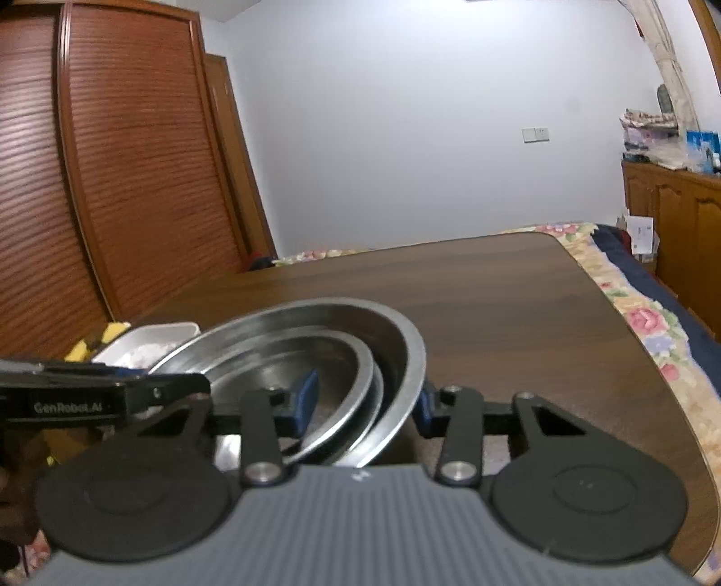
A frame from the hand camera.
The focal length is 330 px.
Find the distance between point [296, 218] and the camera. (Unit: centimetres) No need to be exact. Answer in JSON. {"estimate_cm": 244}
how far away is point [520, 57] from the camera in this shot
(Unit: centimetres) No need to be exact. Answer in JSON. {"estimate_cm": 150}
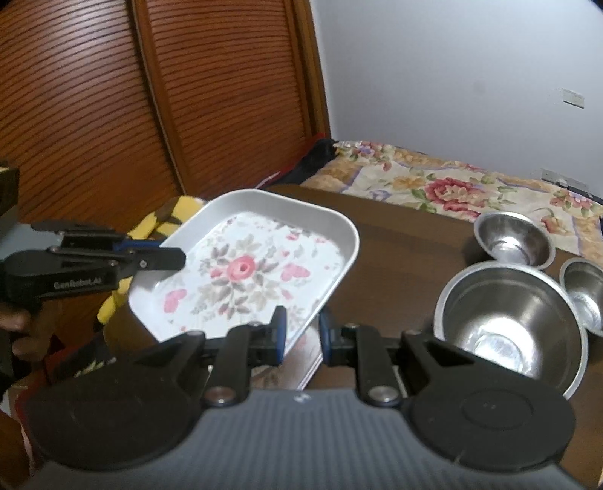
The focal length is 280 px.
Find the distance between point [66, 199] and the camera. (Unit: centimetres) No need to be exact. Answer in JSON. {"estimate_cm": 57}
how far away is point [162, 65] from the camera in this shot
(Unit: centimetres) No need to be exact. Answer in JSON. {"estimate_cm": 65}
